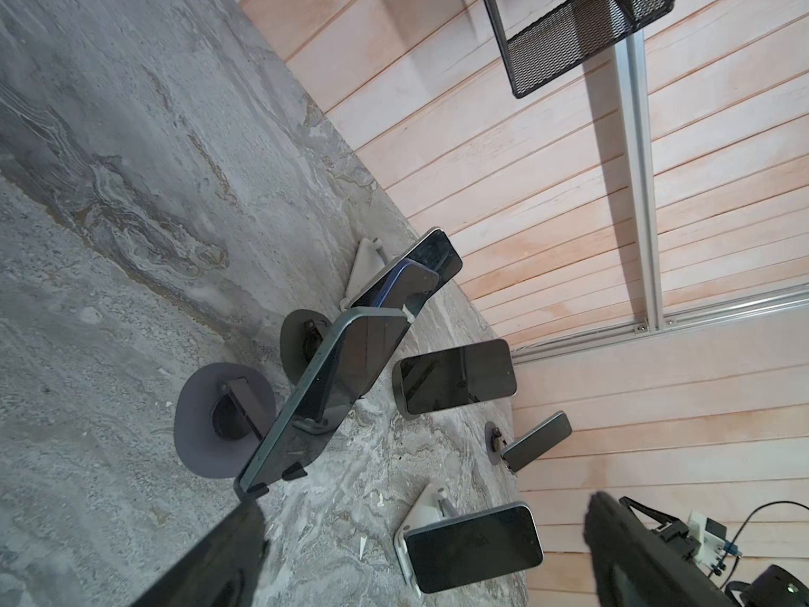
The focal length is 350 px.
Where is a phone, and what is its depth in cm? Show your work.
Location: (485, 544)
Edge pixels: (410, 563), (536, 531)
Span in the image = √((536 - 410)² + (563 - 531)²) = 130 px
Real span ≈ 14.6 cm
Distance from the camera = focal length · real span / span in the image = 350 · 14.6 / 130 = 39.3 cm
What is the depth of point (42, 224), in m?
0.215
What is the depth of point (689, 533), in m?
0.519
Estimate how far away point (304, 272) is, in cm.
39.4
